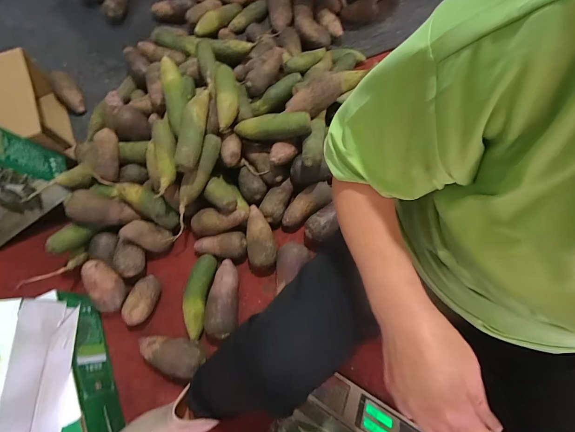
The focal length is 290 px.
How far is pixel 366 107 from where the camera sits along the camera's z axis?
264 millimetres

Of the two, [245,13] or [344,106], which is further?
[245,13]

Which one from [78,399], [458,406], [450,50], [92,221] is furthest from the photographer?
[92,221]

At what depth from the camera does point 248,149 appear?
82.2 cm

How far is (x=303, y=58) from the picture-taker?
839 mm

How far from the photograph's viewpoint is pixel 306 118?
0.698 m

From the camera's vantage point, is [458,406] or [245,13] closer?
[458,406]

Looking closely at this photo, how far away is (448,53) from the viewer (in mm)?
186

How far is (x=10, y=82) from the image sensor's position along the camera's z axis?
868mm

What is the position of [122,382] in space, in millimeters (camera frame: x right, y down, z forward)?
(-392, 395, 690)

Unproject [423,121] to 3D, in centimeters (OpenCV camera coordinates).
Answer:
(10.5, -7.3, 22.6)

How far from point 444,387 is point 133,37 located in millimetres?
1493

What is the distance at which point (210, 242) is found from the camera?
748 mm

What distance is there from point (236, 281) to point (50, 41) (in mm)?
1183

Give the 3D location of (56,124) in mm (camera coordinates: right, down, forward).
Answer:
(-790, -311, 997)

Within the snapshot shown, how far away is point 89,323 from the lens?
692mm

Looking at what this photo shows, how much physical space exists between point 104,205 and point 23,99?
50.6 centimetres

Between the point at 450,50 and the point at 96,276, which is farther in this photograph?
the point at 96,276

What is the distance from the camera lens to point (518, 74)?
0.522 feet

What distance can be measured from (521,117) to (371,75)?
122 millimetres

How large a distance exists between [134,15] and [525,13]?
1394mm

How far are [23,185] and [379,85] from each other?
0.828 m

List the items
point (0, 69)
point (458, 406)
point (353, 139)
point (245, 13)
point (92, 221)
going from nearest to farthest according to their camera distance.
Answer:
point (458, 406)
point (353, 139)
point (92, 221)
point (0, 69)
point (245, 13)
